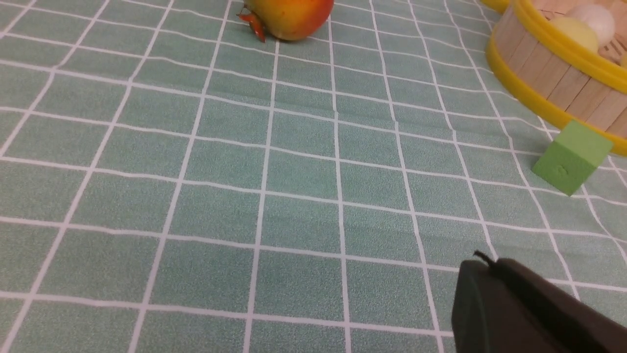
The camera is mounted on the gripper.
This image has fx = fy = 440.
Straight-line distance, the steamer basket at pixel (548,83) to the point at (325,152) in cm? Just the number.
22.0
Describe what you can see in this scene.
A table is covered with a checked cloth, and much of it is empty. A rounded fruit-like object sits at the top edge, while a round container holding pale, rounded items is in the top right corner with a small block beside it. Part of a dark gripper shows at the bottom right.
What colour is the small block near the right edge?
The small block is green.
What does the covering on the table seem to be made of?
Woven cloth or fabric
